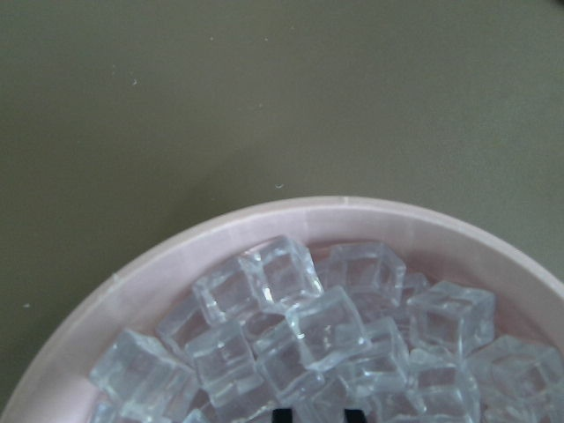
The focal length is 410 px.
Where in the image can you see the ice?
(326, 330)

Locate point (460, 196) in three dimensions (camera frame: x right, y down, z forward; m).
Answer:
(0.098, -0.007, 0.224)

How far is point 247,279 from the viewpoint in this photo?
0.531 feet

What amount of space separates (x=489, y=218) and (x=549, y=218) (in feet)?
0.113

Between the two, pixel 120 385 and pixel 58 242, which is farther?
pixel 58 242

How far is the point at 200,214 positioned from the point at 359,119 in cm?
10.1

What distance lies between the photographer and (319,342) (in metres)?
0.159

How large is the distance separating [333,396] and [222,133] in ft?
0.459

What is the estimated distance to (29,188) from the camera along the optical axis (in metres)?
0.214

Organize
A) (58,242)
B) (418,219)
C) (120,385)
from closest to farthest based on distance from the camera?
1. (418,219)
2. (120,385)
3. (58,242)

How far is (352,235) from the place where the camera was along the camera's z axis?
6.20 inches

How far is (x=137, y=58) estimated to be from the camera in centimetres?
22.1

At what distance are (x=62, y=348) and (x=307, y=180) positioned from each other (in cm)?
13.9

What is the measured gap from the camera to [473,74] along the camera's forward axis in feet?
0.751

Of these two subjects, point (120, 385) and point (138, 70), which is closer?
point (120, 385)

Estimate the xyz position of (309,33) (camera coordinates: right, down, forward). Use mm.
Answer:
(15, -98, 226)

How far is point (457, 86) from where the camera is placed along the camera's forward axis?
0.748 feet

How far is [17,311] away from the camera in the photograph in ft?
0.690
